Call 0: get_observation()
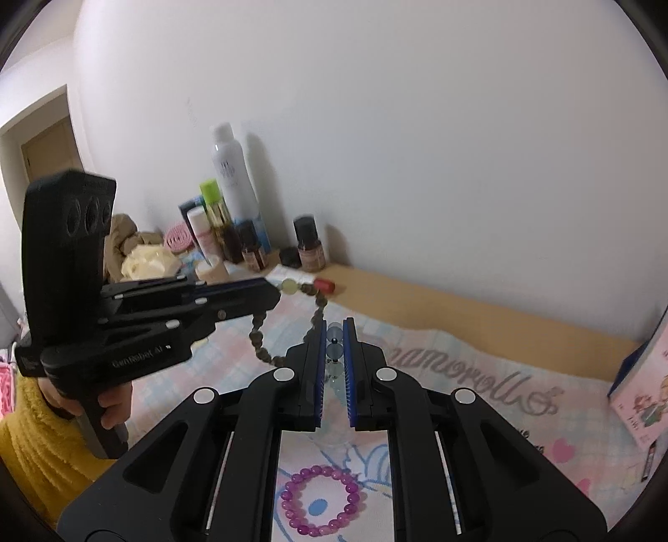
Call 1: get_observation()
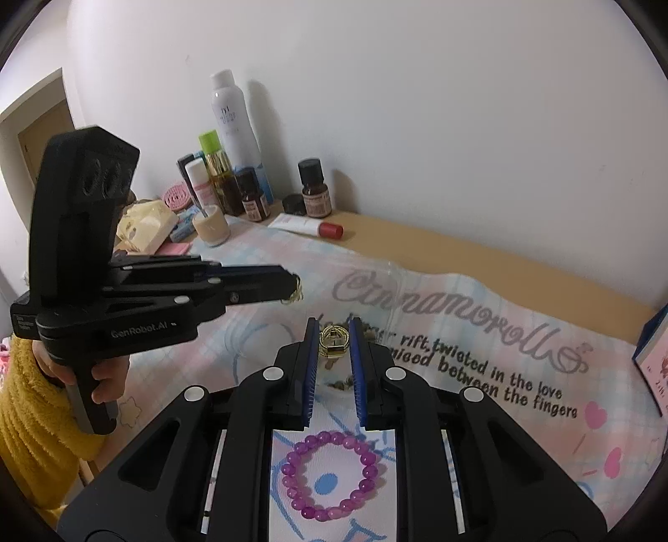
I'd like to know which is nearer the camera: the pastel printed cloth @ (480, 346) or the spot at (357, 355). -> It looks like the spot at (357, 355) is nearer.
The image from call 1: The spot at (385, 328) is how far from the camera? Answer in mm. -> 216mm from the camera.
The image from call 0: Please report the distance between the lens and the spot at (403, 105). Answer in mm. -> That's 237mm.
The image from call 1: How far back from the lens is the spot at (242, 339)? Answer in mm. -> It's roughly 227mm from the lens.
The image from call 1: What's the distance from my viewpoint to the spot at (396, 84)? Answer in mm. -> The camera is 227mm from the spot at (396, 84).
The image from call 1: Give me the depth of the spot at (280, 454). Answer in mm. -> It's roughly 146mm from the lens.
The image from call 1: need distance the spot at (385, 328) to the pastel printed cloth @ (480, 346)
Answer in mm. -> Looks like 85mm.
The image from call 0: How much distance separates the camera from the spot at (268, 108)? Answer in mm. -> Around 319mm.
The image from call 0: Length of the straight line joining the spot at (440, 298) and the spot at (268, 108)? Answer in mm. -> About 366mm.
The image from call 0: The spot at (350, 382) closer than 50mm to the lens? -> No.
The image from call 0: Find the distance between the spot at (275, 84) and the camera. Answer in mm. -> Its depth is about 290mm.
